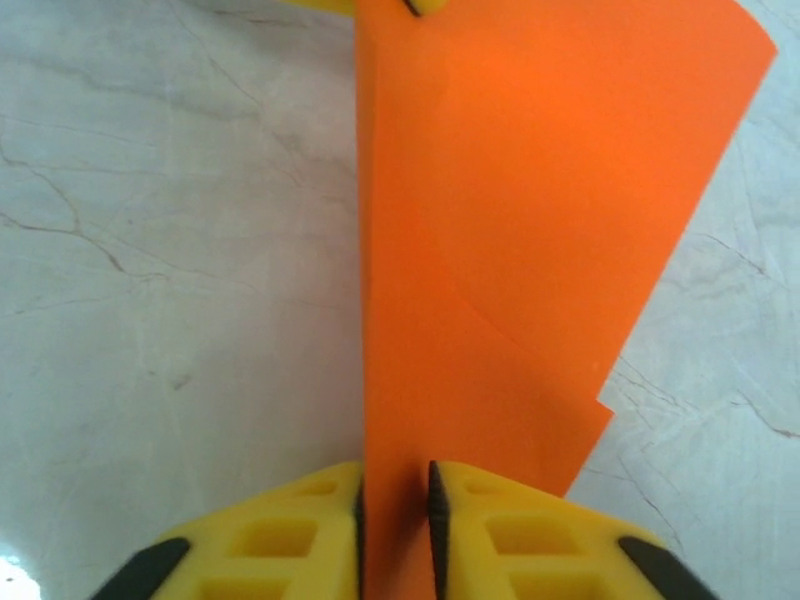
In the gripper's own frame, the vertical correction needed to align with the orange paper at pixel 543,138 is 0.05 meters up.
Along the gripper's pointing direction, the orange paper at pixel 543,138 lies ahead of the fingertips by 0.08 meters.
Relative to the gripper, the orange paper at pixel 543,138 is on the right.
